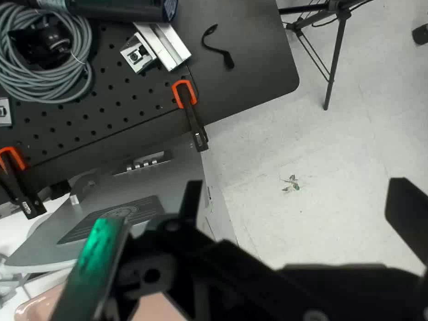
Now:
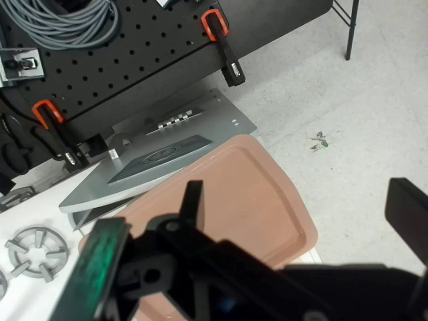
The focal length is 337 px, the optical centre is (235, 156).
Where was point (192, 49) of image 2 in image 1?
[161, 112]
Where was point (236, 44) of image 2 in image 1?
[204, 112]
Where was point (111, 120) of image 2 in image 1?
[74, 170]
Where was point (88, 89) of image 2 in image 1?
[54, 140]
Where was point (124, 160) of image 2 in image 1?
[84, 209]
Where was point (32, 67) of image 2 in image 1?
[0, 115]
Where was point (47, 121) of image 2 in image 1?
[8, 168]
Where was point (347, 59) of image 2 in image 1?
[324, 109]
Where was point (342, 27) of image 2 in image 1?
[321, 79]
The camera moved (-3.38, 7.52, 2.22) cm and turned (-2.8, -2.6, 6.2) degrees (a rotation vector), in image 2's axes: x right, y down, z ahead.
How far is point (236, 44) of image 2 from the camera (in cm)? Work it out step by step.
Same point in image 1: (204, 112)
Lens distortion: small
Corrected for the turn = (204, 112) rotated by (2.8, 2.6, -6.2) degrees = (214, 98)
Shift in y = 98 - 44 = 54 px
Pixels from centre = 98 - 156 = -58 px
Depth = (focal length × move down - pixels from centre × move ahead) / shift = (337 × 7.52 - (-58) × 2.22) / 54 = (2534.24 - (-128.76)) / 54 = 2663 / 54 = 49.3 cm
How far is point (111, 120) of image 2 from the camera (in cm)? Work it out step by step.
Same point in image 1: (74, 170)
Lens distortion: small
Corrected for the turn = (74, 170) rotated by (2.8, 2.6, -6.2) degrees = (94, 170)
Shift in y = 170 - 120 = 50 px
Pixels from centre = 170 - 156 = 14 px
Depth = (focal length × move down - pixels from centre × move ahead) / shift = (337 × 7.52 - 14 × 2.22) / 50 = (2534.24 - 31.08) / 50 = 2503.16 / 50 = 50.1 cm
